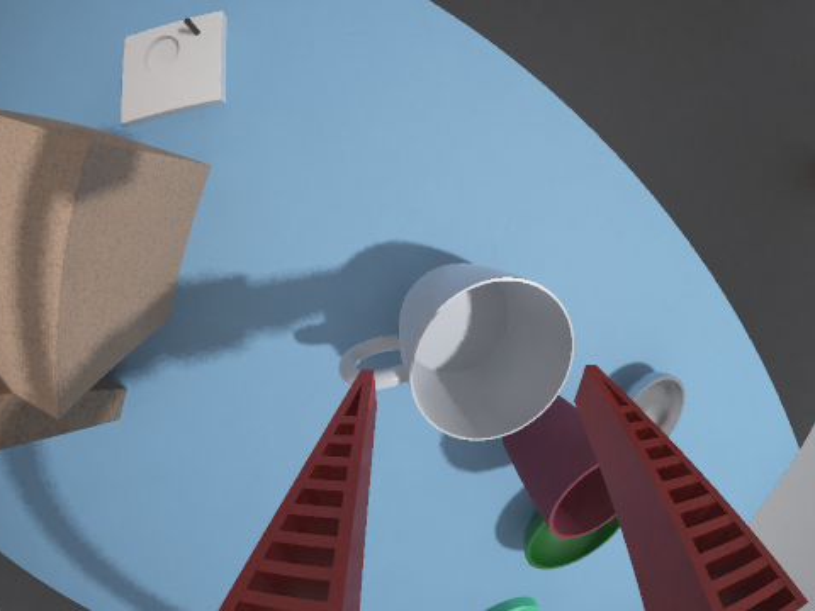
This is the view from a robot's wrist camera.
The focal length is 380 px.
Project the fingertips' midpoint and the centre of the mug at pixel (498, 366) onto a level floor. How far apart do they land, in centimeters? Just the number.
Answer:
3.4
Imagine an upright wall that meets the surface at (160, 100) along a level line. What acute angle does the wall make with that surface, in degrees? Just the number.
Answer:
89
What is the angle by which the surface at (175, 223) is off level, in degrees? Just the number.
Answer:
90
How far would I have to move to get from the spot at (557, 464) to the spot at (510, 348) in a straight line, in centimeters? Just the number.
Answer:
8.6
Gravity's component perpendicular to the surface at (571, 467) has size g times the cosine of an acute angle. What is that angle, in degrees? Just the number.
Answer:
90
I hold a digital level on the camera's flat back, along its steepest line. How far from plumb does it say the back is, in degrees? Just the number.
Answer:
71
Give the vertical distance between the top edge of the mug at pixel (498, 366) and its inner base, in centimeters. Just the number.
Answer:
7.3
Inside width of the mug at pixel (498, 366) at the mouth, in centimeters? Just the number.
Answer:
9.0
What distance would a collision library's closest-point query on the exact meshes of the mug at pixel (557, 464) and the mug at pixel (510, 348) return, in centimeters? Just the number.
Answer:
4.7
